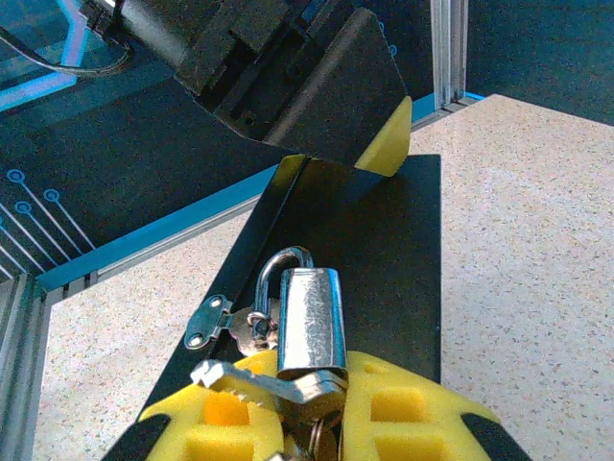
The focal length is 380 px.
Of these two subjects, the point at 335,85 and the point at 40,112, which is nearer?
the point at 335,85

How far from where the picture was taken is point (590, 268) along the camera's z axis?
31.7 centimetres

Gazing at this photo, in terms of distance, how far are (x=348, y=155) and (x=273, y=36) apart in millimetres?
51

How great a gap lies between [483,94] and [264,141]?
0.603 metres

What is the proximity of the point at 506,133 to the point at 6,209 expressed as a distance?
661mm

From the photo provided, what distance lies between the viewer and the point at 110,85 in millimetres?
457

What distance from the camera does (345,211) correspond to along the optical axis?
0.170m

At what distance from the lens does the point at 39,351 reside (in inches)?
16.08

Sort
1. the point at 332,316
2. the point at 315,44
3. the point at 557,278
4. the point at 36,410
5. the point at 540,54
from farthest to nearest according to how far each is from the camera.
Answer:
1. the point at 540,54
2. the point at 36,410
3. the point at 557,278
4. the point at 315,44
5. the point at 332,316

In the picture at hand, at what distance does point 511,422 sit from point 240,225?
0.356m

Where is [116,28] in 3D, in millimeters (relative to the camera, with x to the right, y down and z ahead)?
(-74, -79, 143)

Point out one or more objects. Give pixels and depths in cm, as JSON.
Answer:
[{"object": "padlock", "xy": [312, 322], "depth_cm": 8.8}, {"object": "black box", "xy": [384, 250], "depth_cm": 14.7}, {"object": "key", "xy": [254, 382], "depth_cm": 6.4}]

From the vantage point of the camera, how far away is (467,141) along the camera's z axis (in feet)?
1.672

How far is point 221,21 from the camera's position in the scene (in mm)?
119

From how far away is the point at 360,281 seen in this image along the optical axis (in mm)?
139

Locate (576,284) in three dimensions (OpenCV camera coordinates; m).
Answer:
(0.223, 0.042, 0.309)

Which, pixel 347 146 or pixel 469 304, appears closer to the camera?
pixel 347 146

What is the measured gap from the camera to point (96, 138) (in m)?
0.480
